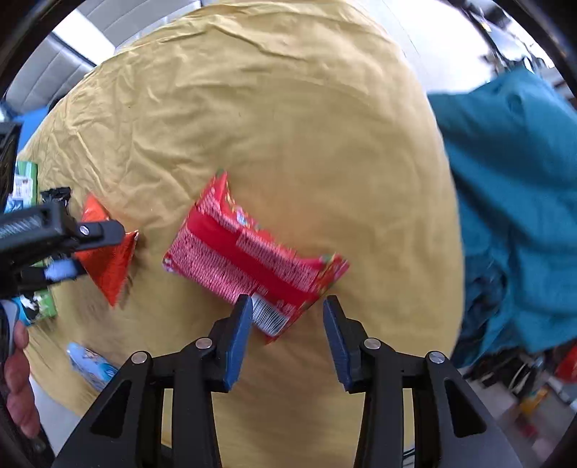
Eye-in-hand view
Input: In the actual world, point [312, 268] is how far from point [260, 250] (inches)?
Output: 1.3
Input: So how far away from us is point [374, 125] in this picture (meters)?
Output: 0.140
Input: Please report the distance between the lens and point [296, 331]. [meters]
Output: 0.158
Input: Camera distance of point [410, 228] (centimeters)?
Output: 14.8
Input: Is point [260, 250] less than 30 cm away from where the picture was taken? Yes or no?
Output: yes
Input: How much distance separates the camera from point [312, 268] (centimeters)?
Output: 13.5
